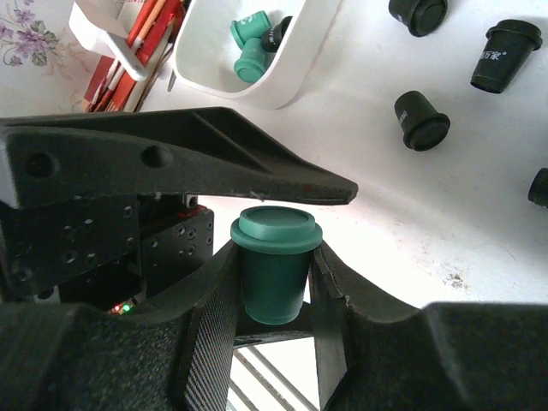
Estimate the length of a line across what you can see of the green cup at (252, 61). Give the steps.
Actual span ≈ 4.2 cm
Opposite edges: (243, 79), (261, 46)
Apparent span = sqrt((261 - 243)^2 + (79 - 46)^2) = 38 px
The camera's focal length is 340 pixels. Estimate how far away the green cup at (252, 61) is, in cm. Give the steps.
Depth = focal length * actual span / apparent span = 340 * 4.2 / 38 = 37.6 cm
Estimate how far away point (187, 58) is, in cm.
39.9
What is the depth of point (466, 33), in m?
0.277
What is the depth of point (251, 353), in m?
0.343
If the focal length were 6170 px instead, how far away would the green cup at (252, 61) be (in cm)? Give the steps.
Depth = focal length * actual span / apparent span = 6170 * 4.2 / 38 = 681.9 cm
